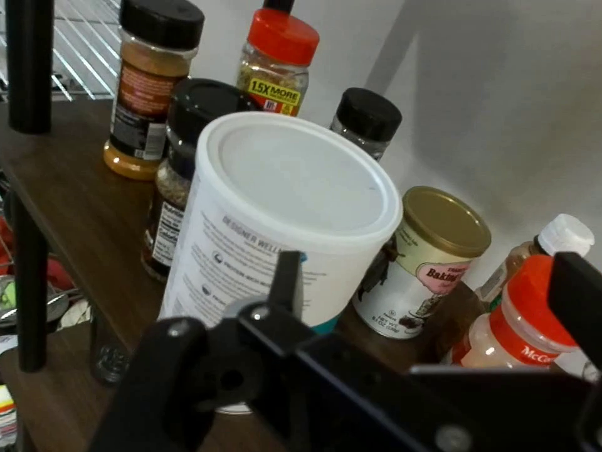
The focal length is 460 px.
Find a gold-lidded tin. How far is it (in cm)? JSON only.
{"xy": [419, 263], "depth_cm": 31.5}
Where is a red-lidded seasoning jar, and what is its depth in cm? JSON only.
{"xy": [528, 314], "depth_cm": 24.9}
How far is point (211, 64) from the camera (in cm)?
79.1
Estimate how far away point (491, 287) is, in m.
0.324
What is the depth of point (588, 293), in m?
0.136
